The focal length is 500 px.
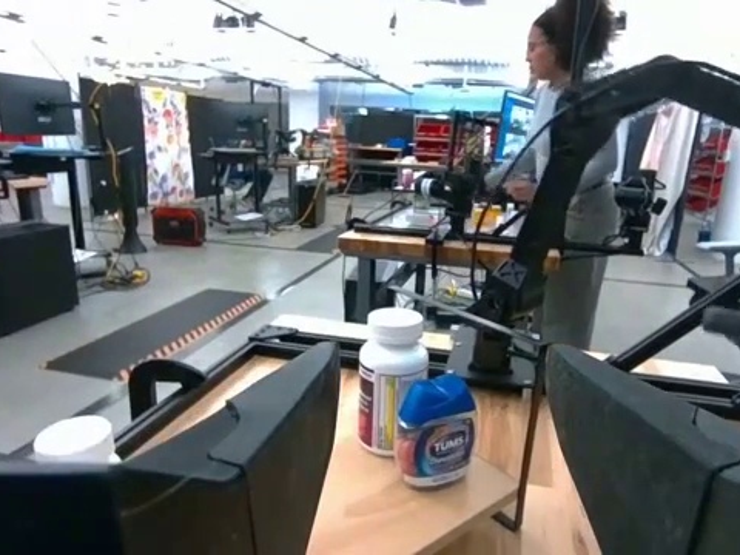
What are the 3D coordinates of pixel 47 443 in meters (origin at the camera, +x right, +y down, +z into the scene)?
(-0.209, 0.108, 0.336)

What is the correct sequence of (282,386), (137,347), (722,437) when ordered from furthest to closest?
(137,347), (282,386), (722,437)

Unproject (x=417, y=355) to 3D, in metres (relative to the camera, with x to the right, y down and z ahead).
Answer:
(0.042, 0.069, 0.442)

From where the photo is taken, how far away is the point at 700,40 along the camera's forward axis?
3.927 m

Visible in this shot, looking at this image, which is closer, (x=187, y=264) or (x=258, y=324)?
(x=258, y=324)

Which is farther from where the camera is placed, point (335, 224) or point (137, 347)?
point (335, 224)

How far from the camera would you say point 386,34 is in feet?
16.371

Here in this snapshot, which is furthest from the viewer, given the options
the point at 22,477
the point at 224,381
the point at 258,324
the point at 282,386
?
the point at 258,324

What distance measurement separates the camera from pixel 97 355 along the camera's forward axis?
2.725 metres

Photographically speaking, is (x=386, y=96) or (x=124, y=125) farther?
(x=386, y=96)

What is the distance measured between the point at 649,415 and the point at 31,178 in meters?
4.140

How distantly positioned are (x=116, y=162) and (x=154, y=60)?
172.4cm

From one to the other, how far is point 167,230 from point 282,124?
1635mm

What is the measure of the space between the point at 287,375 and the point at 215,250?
16.661 ft

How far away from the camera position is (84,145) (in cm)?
412.1

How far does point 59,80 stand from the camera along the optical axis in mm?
3850

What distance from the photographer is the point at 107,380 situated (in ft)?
8.090

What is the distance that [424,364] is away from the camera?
0.442 m

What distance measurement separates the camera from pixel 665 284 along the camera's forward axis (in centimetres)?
394.3

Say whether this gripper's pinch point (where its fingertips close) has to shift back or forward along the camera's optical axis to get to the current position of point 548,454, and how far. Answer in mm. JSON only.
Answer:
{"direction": "forward", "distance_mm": 444}

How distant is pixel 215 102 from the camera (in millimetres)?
5412

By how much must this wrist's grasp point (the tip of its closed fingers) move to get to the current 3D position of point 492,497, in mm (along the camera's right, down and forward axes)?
(89, 172, 317)

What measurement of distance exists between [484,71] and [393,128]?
1.077 m

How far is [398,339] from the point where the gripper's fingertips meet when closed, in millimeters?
331

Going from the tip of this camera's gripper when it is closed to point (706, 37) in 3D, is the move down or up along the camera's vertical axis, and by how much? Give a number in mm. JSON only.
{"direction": "up", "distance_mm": 2000}

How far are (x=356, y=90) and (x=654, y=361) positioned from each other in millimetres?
4995

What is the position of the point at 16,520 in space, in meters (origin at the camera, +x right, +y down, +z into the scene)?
(-0.024, 0.017, 0.036)
